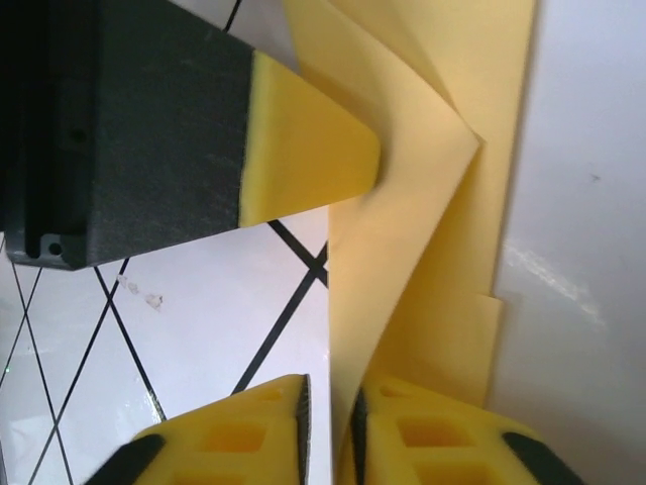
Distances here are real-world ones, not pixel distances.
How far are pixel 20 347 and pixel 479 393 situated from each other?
0.337 meters

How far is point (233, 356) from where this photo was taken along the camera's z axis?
0.464ft

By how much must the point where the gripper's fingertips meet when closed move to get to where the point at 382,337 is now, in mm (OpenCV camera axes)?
(13, -11, 7)

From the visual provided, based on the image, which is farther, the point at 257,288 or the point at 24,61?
the point at 257,288

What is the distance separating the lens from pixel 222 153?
7.9cm

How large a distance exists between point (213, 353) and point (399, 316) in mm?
81

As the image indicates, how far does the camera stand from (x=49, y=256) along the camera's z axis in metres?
0.088

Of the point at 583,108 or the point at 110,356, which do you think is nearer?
the point at 583,108

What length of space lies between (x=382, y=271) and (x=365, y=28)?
0.232ft

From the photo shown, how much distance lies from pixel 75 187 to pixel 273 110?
0.047 m

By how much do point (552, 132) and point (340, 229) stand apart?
5.6 centimetres

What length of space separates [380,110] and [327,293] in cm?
5.3

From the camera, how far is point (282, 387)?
81 mm

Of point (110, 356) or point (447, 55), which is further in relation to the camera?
point (110, 356)

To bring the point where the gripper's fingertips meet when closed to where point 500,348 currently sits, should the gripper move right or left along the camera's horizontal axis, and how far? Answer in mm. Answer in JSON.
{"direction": "right", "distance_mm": 36}

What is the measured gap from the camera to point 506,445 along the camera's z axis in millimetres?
60

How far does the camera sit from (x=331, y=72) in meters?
0.121

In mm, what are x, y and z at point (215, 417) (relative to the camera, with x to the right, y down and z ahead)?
(-19, 30, 70)

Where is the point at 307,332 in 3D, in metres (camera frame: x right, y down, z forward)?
(-0.005, 0.026, 0.121)

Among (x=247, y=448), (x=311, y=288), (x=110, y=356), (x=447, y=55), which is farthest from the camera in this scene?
(x=110, y=356)

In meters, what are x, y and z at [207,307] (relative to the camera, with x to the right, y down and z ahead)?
(-0.044, 0.023, 0.153)

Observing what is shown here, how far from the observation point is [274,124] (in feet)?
0.261

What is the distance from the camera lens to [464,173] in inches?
3.61

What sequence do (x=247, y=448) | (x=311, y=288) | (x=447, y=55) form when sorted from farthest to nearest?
1. (x=311, y=288)
2. (x=447, y=55)
3. (x=247, y=448)

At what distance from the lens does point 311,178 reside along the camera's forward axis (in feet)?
0.290

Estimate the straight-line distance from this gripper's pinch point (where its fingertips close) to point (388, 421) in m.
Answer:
0.028

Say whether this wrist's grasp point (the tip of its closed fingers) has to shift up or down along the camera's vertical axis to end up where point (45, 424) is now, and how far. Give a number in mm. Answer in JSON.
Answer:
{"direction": "down", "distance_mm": 79}
